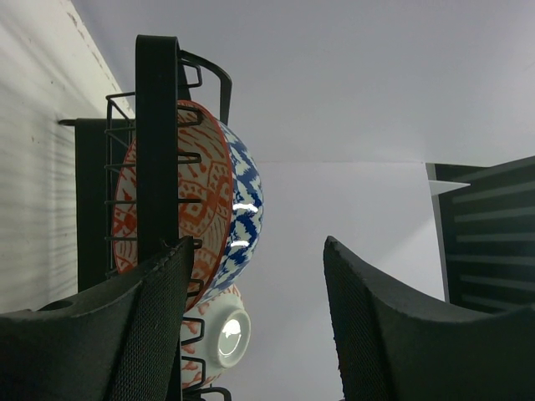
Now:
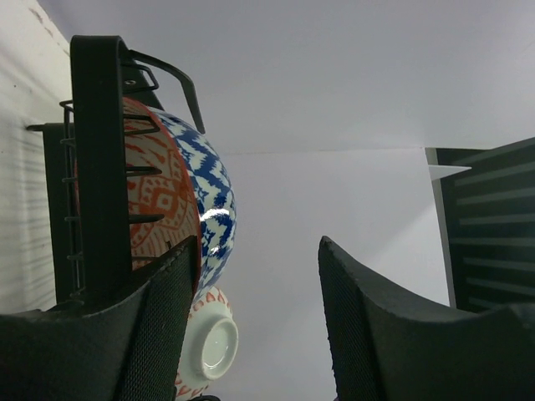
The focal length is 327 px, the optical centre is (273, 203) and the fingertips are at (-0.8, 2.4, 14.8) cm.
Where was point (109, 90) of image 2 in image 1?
[168, 84]
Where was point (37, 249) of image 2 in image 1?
[61, 237]
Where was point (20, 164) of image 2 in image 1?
[52, 156]
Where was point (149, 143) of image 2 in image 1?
[196, 133]
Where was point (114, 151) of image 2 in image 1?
[169, 138]
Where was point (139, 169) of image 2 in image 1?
[189, 154]
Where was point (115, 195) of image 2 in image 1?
[168, 178]
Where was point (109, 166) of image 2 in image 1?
[163, 152]
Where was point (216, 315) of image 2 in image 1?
[231, 306]
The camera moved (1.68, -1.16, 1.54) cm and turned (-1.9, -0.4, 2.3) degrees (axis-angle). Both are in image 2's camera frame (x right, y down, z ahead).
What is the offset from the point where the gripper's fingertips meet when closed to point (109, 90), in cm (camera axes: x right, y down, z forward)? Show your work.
In image 1: (168, 84)
Lens distortion: small
Corrected for the turn = (168, 84) rotated by (1.9, 0.4, -2.3) degrees = (164, 76)
Disparity in x = 164 − 109 = 55 px
Pixels from centre = 164 − 273 = -109 px
Depth = (focal length × move right − pixels from centre × move ahead) ÷ disparity = (327 × 1.68 − (-109) × 1.54) ÷ 55 = (549.36 − (-167.86)) ÷ 55 = 717.22 ÷ 55 = 13.0 cm
Right of the camera = (x − centre x) × depth ÷ focal length = (109 − 273) × 13.0 ÷ 327 = -6.5 cm
Down from the camera = (y − centre y) × depth ÷ focal length = (90 − 203) × 13.0 ÷ 327 = -4.5 cm
Offset = (right, down, depth) − fingertips = (-6.5, -4.5, 13.0) − (-0.8, 2.4, 14.8) = (-5.7, -6.9, -1.8) cm
Would the fingertips close on that exact spot? no
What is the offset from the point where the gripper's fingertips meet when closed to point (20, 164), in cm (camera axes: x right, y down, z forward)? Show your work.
In image 1: (52, 156)
Lens distortion: small
Corrected for the turn = (52, 156) rotated by (1.9, 0.4, -2.3) degrees = (52, 154)
Disparity in x = 52 − 20 = 32 px
Pixels from centre = 52 − 273 = -221 px
Depth = (focal length × move right − pixels from centre × move ahead) ÷ disparity = (327 × 1.68 − (-221) × 1.54) ÷ 32 = (549.36 − (-340.34)) ÷ 32 = 889.7 ÷ 32 = 27.8 cm
Right of the camera ≈ -21.8 cm
Down from the camera ≈ -3.3 cm
Offset = (right, down, depth) − fingertips = (-21.8, -3.3, 27.8) − (-0.8, 2.4, 14.8) = (-21.0, -5.7, 13.0) cm
Would the fingertips close on that exact spot? no
